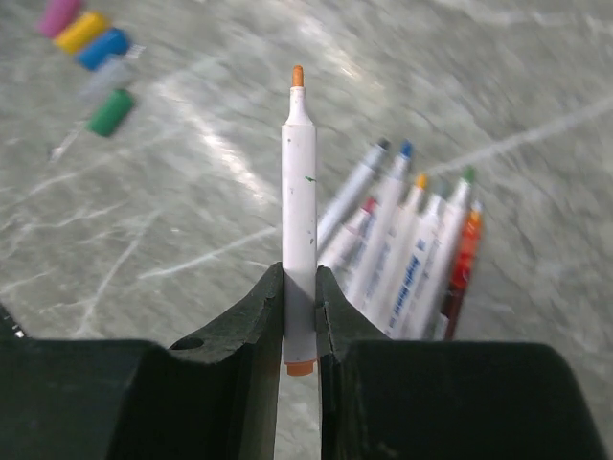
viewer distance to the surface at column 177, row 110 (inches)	9
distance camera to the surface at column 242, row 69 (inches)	8
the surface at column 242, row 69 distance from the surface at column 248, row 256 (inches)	4
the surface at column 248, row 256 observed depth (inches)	9
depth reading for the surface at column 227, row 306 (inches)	9
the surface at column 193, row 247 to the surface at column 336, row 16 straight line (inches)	6
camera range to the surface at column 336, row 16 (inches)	8
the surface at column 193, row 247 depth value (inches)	9
